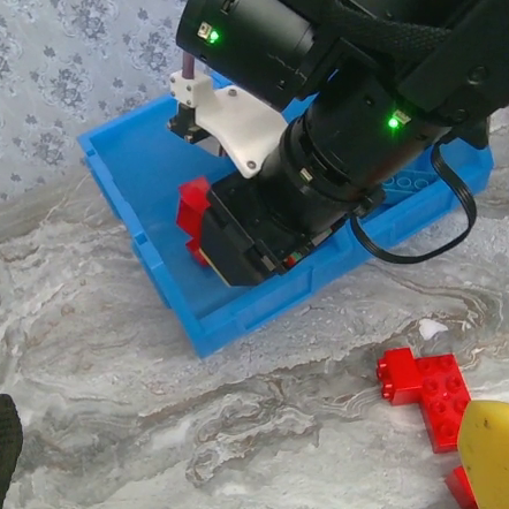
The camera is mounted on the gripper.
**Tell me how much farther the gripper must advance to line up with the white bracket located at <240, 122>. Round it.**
22 cm

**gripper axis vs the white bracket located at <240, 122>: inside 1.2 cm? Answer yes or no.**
No

